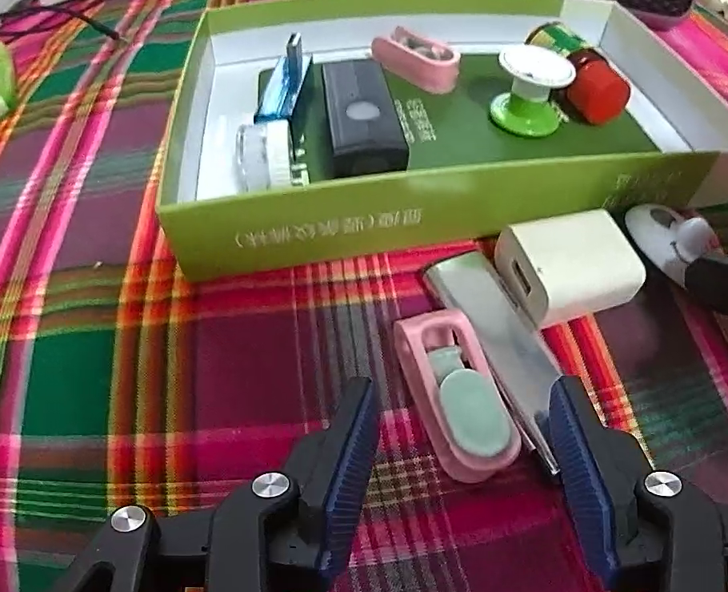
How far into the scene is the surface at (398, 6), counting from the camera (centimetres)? In camera coordinates, the surface at (398, 6) has a depth of 22.5 centimetres.
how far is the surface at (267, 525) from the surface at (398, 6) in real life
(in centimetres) From the surface at (398, 6) to the surface at (267, 525) it is 24.2 centimetres.
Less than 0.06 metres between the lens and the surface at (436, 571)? nope
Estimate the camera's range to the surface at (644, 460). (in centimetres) Seen from the camera, the surface at (644, 460) lies at a depth of 7.8 centimetres.
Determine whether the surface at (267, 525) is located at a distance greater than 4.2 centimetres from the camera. yep
